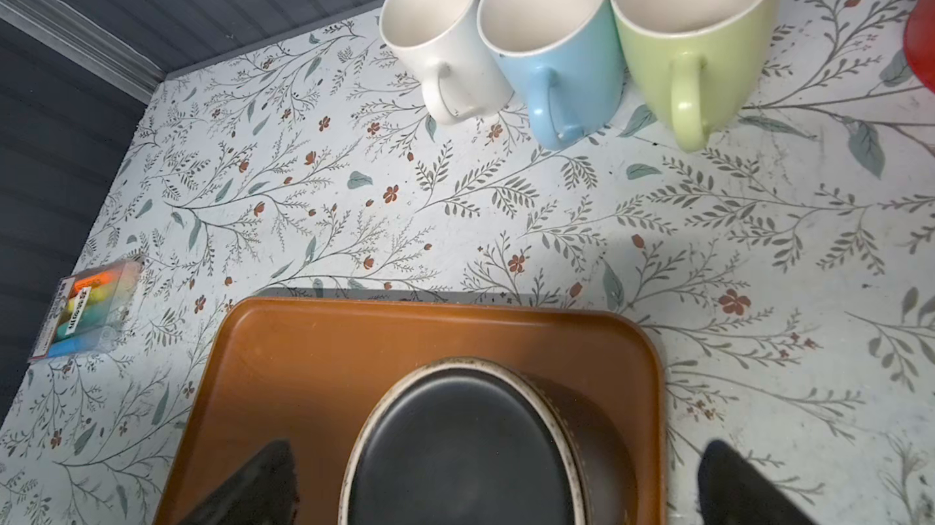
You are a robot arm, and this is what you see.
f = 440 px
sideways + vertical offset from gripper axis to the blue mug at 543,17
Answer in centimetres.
The gripper should go 3.6 centimetres to the right and 6.4 centimetres up.

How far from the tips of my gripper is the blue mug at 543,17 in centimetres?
About 27.9 centimetres straight-line.

